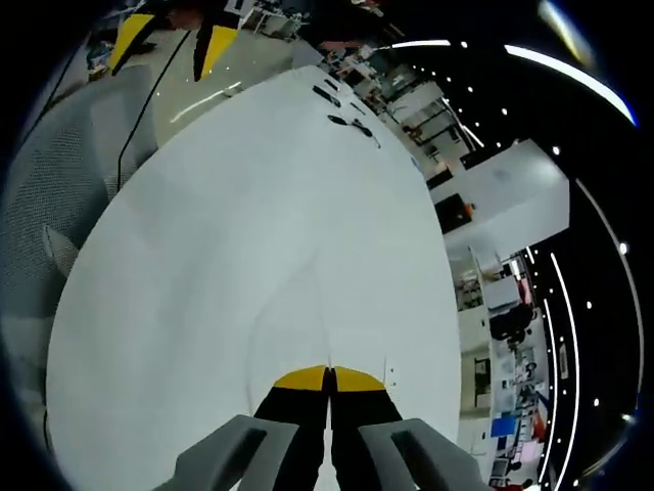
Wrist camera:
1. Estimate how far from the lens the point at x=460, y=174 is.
roughly 106.2 in
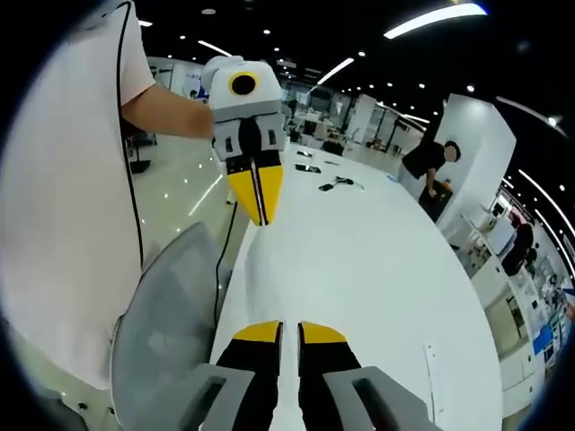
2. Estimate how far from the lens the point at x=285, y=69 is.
roughly 182.5 in
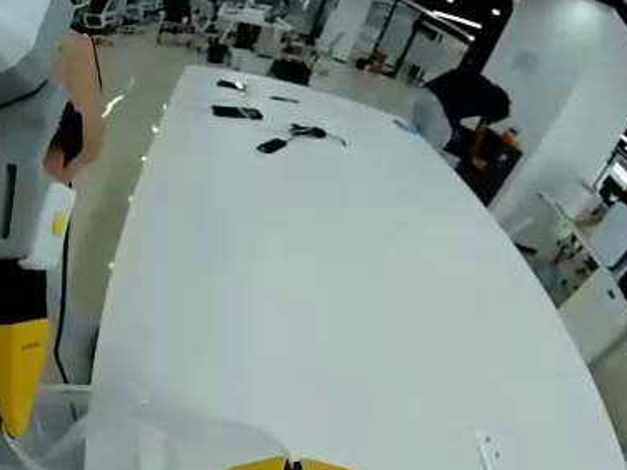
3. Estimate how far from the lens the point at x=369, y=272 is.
roughly 27.1 in
